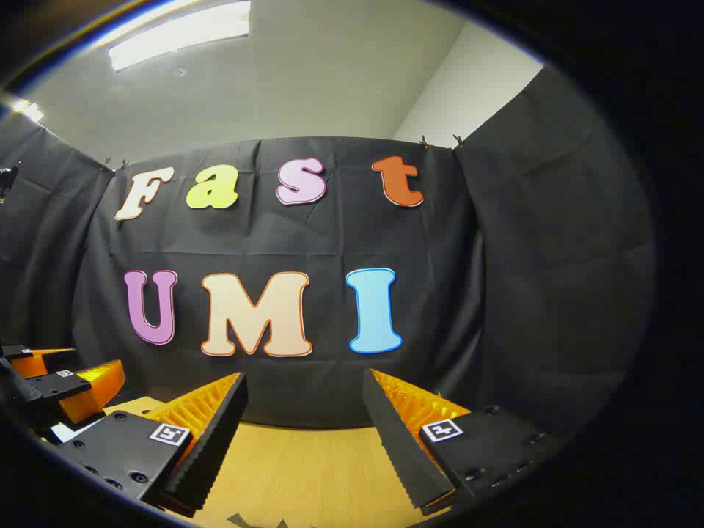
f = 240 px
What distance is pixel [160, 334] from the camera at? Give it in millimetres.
That's 572 millimetres.
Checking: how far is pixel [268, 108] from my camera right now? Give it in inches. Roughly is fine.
The depth is 71 inches.
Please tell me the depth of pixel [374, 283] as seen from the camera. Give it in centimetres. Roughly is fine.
Depth: 79 centimetres.
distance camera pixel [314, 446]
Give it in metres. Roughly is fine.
Maybe 0.53 metres.
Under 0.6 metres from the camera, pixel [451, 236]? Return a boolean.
false
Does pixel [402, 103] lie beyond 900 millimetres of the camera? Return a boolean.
true
